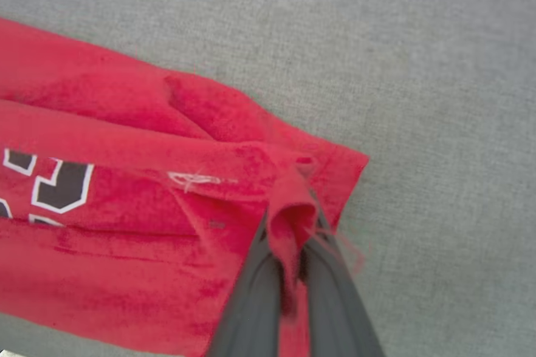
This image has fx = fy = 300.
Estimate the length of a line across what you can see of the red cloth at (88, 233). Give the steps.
Actual size ≈ 15.5 cm
Edges: (60, 329), (139, 61)
Size in pixels = √((139 − 60)² + (329 − 61)²) = 279 px
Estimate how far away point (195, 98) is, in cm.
15.3
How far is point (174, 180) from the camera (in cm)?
15.2
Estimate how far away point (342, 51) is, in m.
0.161
